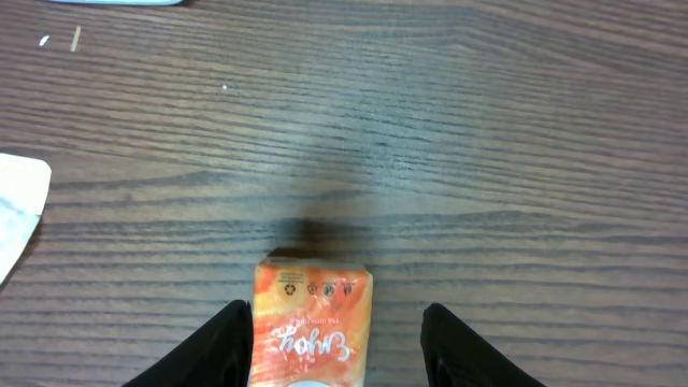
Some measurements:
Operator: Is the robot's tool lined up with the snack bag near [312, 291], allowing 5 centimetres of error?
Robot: Yes
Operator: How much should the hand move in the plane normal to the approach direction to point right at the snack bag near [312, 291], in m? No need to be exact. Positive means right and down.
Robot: -0.01, 0.03
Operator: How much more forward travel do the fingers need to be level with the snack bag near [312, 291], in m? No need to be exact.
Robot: 0.05
